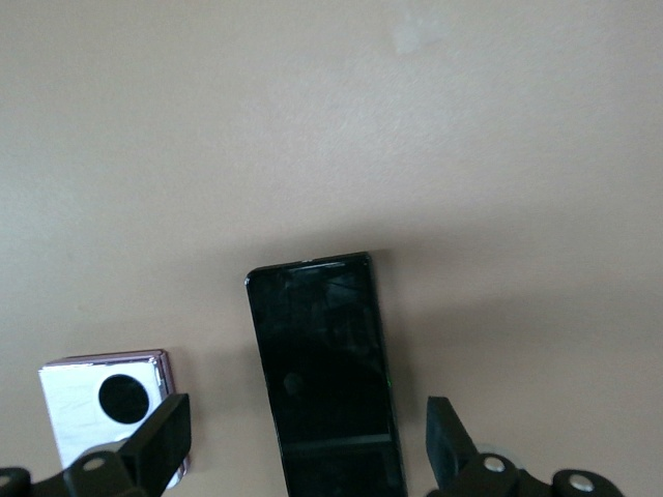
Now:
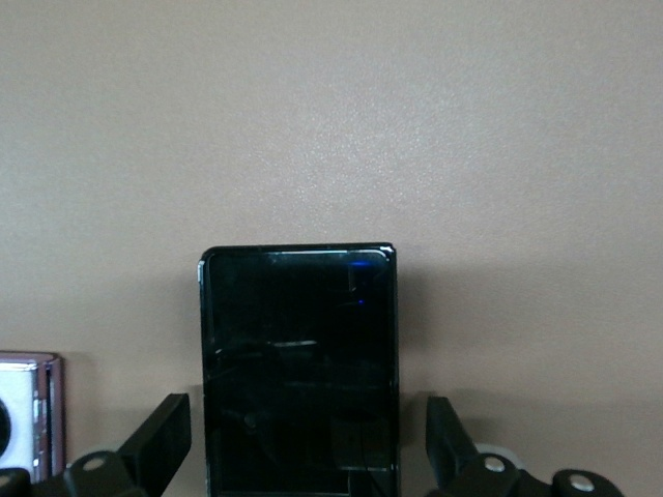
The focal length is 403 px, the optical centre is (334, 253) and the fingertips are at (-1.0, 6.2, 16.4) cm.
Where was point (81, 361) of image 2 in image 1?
[178, 352]
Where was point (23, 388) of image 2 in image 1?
[150, 373]
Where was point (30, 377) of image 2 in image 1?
[153, 366]
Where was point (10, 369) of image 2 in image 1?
[139, 363]
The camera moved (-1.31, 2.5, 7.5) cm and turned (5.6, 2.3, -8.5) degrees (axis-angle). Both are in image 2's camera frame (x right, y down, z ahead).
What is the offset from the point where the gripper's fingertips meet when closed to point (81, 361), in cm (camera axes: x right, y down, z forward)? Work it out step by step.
In image 1: (178, 352)
Lens distortion: small
Without the rotation = (178, 352) rotated by (-5.6, -2.3, 8.5) degrees = (138, 370)
Disparity in x = 138 − 81 = 57 px
Pixels from centre = 138 − 334 = -196 px
Depth = (focal length × move right − pixels from centre × move ahead) / disparity = (403 × (-1.31) − (-196) × 7.5) / 57 = (-527.93 − (-1470)) / 57 = 942.07 / 57 = 16.5 cm
Right of the camera ≈ -10.5 cm
Down from the camera ≈ 4.5 cm
From the fingertips = (right, down, depth) − fingertips = (-10.5, 4.5, 16.5) − (-1.0, 6.2, 16.4) = (-9.5, -1.7, 0.1) cm
Would closing now pinch that exact spot? no
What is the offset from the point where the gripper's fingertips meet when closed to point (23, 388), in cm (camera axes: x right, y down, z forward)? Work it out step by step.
In image 1: (150, 373)
Lens distortion: small
Without the rotation = (150, 373) rotated by (-5.6, -2.3, 8.5) degrees = (104, 388)
Disparity in x = 104 − 23 = 81 px
Pixels from centre = 104 − 334 = -230 px
Depth = (focal length × move right − pixels from centre × move ahead) / disparity = (403 × (-1.31) − (-230) × 7.5) / 81 = (-527.93 − (-1725)) / 81 = 1197.07 / 81 = 14.8 cm
Right of the camera ≈ -11.6 cm
Down from the camera ≈ 5.0 cm
From the fingertips = (right, down, depth) − fingertips = (-11.6, 5.0, 14.8) − (-1.0, 6.2, 16.4) = (-10.6, -1.2, -1.6) cm
Would closing now pinch that exact spot? no
